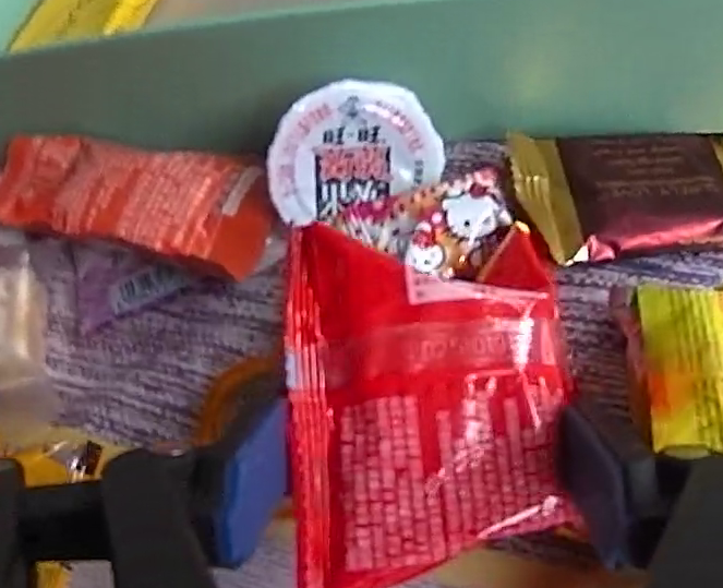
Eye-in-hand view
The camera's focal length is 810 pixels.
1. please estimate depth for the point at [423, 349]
0.141 meters
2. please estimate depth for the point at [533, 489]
0.130 meters
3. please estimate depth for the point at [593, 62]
0.208 meters
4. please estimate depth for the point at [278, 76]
0.235 meters
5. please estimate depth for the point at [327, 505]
0.134 meters
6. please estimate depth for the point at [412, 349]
0.141 meters
